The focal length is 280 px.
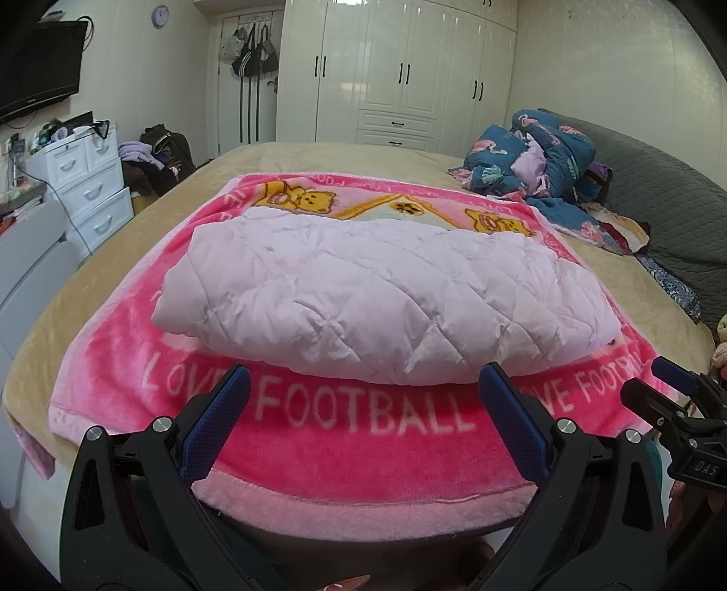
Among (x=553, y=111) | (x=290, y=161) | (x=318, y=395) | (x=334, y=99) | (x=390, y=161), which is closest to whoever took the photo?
(x=318, y=395)

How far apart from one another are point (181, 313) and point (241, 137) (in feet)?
11.482

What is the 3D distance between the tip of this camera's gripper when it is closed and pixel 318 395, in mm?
168

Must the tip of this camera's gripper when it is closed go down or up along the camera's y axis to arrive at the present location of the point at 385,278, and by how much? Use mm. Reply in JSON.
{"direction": "up", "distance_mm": 46}

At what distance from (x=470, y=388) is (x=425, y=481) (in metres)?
0.127

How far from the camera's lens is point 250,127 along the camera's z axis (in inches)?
109.08

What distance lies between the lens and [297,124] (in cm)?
234.1

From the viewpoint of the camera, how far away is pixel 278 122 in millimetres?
2300

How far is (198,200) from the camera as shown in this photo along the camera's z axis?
699 millimetres

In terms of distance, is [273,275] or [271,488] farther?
[273,275]

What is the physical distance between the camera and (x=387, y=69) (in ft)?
6.756

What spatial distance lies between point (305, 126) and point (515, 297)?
272.4cm

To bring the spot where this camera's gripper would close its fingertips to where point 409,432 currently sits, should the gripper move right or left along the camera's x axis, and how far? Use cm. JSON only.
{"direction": "right", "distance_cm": 4.6}

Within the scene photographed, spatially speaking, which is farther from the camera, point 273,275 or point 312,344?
point 273,275

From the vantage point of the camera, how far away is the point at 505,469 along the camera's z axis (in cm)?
21.6

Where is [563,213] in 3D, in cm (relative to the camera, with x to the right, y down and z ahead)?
(81.3, -30.7, 89.0)

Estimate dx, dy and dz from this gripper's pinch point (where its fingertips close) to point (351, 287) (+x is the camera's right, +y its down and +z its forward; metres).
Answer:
(-0.010, -0.037, 0.127)

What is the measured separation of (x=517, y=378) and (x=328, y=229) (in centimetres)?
31.5

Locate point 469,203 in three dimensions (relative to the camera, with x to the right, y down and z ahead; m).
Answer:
(0.356, -0.286, 0.857)

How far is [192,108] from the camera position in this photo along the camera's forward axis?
217.7cm

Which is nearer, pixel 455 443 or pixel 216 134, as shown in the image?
pixel 455 443

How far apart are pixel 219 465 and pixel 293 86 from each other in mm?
2875

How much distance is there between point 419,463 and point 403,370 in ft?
0.315

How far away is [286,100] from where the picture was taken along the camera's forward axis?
217.1cm

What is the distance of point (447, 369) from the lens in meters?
0.256

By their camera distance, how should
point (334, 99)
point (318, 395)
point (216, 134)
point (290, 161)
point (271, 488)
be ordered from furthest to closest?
1. point (216, 134)
2. point (334, 99)
3. point (290, 161)
4. point (318, 395)
5. point (271, 488)

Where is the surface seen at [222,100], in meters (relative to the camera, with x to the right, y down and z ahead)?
(-1.688, -2.268, 2.475)
